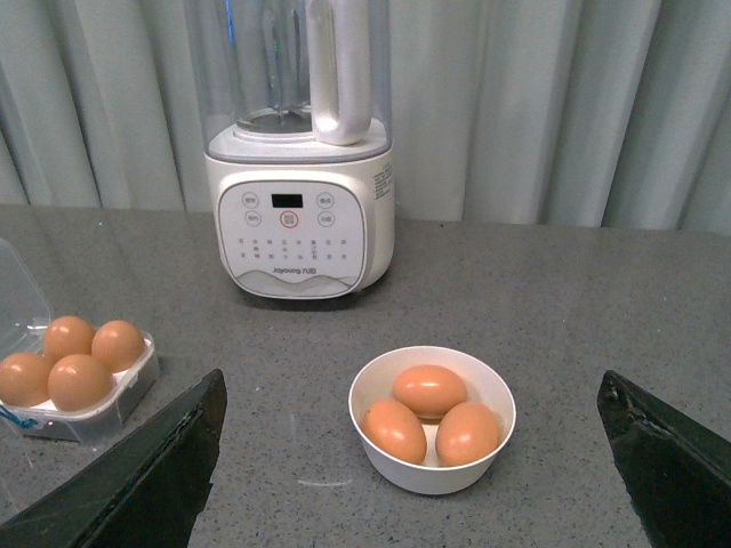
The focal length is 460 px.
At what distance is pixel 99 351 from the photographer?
37.7 centimetres

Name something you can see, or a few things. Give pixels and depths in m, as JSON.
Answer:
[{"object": "white appliance", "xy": [299, 217], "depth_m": 0.441}, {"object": "egg-filled box", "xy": [80, 395], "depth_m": 0.339}, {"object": "curtain", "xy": [547, 103], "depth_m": 0.633}, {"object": "cream bowl", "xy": [433, 469], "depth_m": 0.285}]

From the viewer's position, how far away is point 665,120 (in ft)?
2.114

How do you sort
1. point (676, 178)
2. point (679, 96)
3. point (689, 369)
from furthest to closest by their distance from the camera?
point (676, 178) > point (679, 96) > point (689, 369)

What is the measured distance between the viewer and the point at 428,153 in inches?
26.90

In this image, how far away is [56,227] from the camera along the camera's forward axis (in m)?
0.725

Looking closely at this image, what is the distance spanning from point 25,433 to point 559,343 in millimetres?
476

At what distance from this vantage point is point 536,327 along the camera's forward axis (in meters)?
0.479

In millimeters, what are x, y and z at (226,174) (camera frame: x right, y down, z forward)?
(-135, -103, 441)

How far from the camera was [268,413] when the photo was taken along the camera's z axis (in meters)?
0.379

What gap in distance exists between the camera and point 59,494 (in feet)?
0.213

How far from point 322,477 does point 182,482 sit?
267 mm

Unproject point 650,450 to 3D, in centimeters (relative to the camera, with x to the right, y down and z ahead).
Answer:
(5.3, 3.2, 8.4)

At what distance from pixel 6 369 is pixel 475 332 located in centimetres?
40.8

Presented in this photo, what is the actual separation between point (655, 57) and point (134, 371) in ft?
2.420

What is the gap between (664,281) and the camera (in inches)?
21.85

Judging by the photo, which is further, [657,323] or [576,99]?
[576,99]

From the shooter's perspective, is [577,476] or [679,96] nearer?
[577,476]
